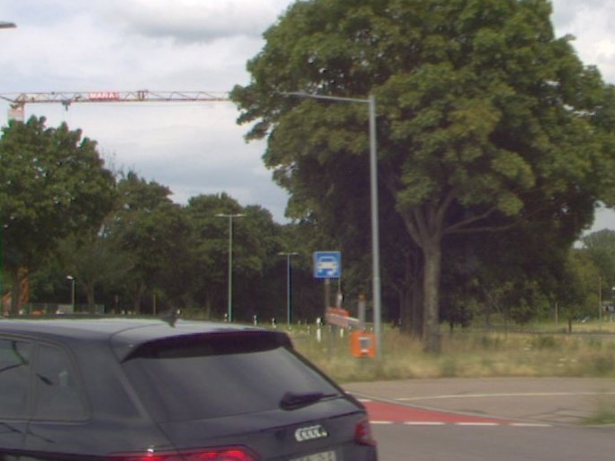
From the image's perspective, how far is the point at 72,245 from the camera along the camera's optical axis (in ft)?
248

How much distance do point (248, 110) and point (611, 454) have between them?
2306 cm

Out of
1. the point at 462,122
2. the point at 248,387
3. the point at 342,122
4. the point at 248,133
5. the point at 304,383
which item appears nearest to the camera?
the point at 248,387

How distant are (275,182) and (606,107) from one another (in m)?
10.6

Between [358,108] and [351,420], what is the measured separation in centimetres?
2198

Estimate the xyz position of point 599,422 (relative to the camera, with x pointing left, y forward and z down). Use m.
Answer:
(-3.80, 11.06, 2.40)

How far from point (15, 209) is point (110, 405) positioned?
192 feet

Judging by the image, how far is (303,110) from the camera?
999 inches

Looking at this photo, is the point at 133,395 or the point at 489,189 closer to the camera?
the point at 133,395

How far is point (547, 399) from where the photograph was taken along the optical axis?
45.8 ft

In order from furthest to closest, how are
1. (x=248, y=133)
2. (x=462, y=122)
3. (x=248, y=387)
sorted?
(x=248, y=133) → (x=462, y=122) → (x=248, y=387)

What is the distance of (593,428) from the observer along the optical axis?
10854 millimetres

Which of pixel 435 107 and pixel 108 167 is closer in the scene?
pixel 435 107

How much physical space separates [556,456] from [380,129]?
60.6 ft

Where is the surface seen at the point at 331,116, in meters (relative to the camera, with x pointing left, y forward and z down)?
(-0.73, 24.83, -3.03)

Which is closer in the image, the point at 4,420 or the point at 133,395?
the point at 4,420

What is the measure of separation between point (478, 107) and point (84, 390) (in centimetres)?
1966

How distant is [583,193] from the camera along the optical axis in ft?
90.7

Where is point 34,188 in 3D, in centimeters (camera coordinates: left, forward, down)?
(1748, 5974, -253)

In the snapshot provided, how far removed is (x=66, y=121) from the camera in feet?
208

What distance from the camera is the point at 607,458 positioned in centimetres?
842

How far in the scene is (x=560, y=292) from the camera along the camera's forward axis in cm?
3493

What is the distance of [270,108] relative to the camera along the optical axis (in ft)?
99.9
